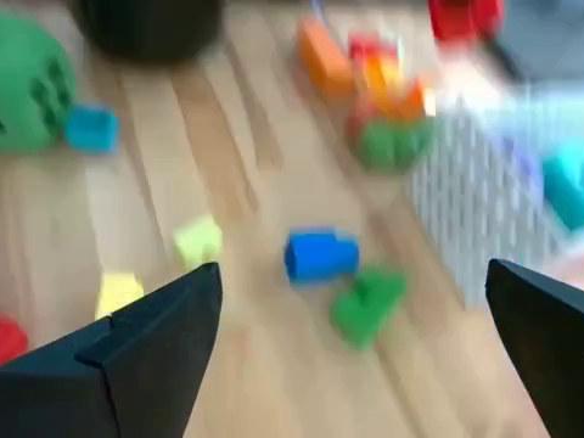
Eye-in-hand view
What depth would a depth sensor at the camera report for the surface at (x=354, y=376)? No need to be exact.
About 299 mm.
Please report the distance between the lens and the surface at (x=319, y=117). No need to be exact.
Looks like 444 mm.
So is the surface at (x=189, y=347) further from the camera than 40 mm, would you say? Write 1 for yes and 0 for no.
1
Which has the larger distance to the camera, the surface at (x=566, y=344) or the surface at (x=175, y=174)?
The surface at (x=175, y=174), by depth.
